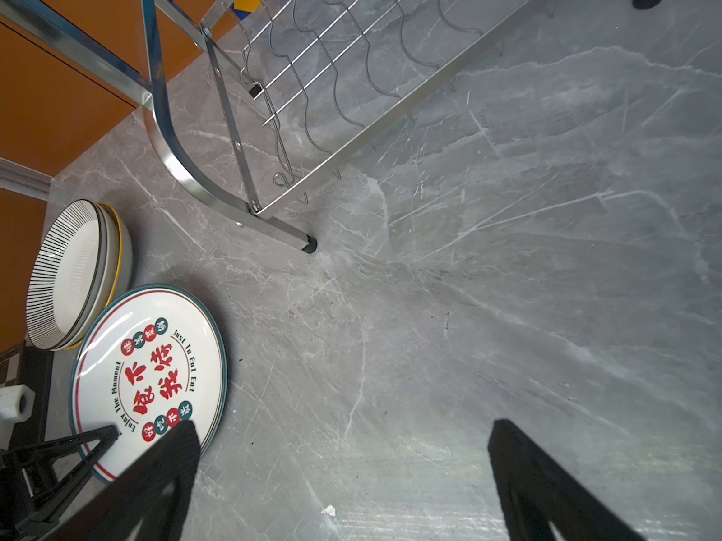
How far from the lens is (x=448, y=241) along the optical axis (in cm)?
25.0

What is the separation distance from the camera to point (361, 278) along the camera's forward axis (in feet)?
0.908

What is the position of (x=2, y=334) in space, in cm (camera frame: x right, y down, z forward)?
(-69.8, 11.6, 56.1)

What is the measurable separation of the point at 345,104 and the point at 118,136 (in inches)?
19.46

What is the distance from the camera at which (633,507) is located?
7.02 inches

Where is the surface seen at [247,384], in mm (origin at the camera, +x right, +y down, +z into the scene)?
(-117, 109, 308)

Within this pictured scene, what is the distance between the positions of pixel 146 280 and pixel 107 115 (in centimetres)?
37.9

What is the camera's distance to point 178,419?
33.0 cm

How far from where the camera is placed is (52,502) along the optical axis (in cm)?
27.6

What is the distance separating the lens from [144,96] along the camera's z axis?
195mm

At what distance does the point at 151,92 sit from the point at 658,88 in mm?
341

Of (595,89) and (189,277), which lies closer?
(595,89)

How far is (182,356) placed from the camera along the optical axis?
341 mm

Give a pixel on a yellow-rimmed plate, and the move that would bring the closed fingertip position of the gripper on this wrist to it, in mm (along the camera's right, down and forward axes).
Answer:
(123, 253), offset (-319, -70, 302)

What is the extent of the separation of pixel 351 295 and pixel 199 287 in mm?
211

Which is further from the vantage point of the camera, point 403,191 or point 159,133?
point 403,191

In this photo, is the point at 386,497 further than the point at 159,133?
Yes

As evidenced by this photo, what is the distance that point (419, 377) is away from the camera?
0.785 feet
